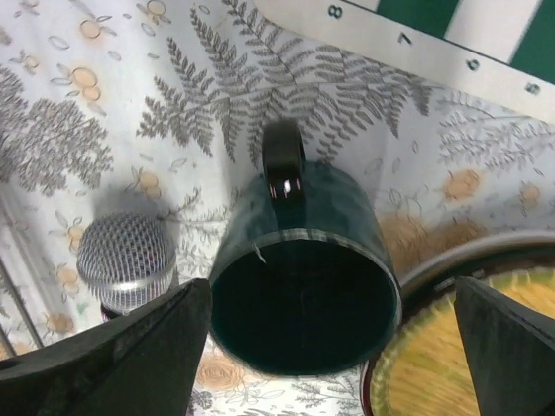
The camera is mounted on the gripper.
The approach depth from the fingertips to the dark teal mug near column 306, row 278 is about 3 in.
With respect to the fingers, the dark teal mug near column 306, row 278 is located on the left.
